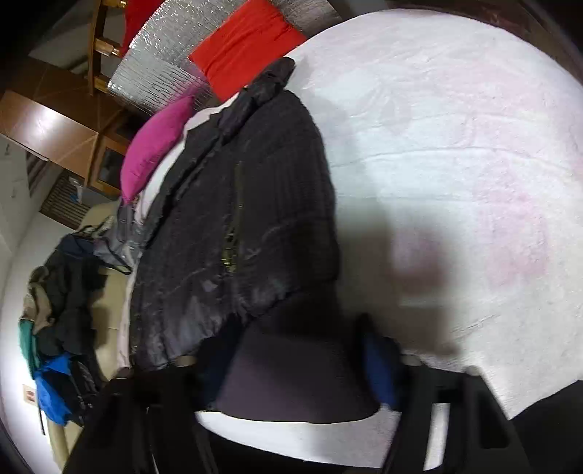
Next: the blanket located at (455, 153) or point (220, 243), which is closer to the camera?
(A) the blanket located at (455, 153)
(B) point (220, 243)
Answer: (A)
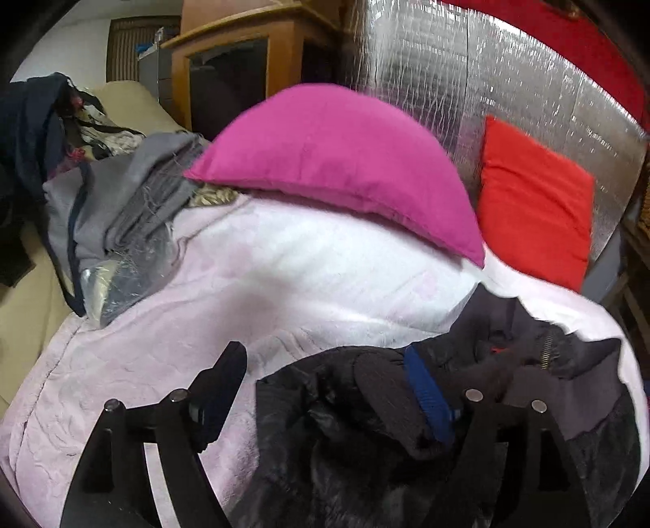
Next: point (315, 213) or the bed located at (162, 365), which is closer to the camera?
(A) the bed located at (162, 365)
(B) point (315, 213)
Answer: (A)
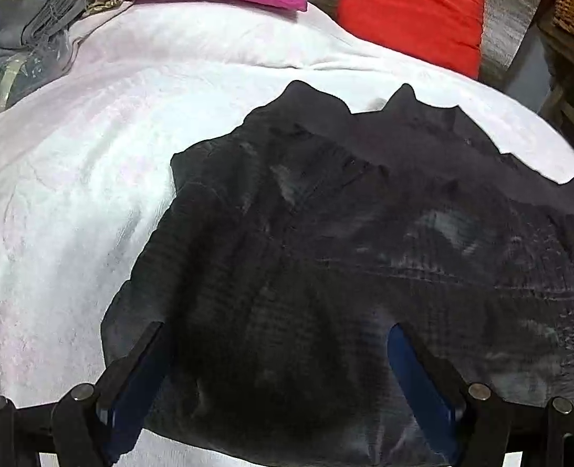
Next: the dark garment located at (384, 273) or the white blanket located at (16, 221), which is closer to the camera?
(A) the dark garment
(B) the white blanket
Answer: (A)
